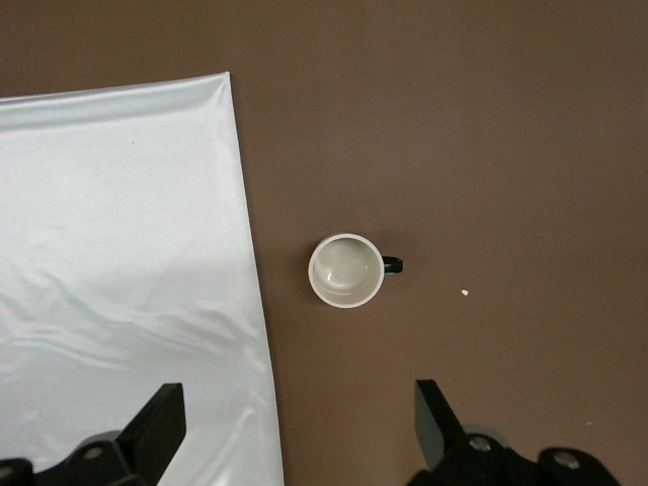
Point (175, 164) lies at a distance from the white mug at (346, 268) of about 28.6 centimeters.
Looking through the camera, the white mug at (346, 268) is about 57.2 centimeters away.
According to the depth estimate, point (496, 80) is 55.2 centimeters from the camera.
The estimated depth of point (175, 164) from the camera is 55.4 centimeters.
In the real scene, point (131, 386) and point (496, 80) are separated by 69.9 centimeters, point to point.
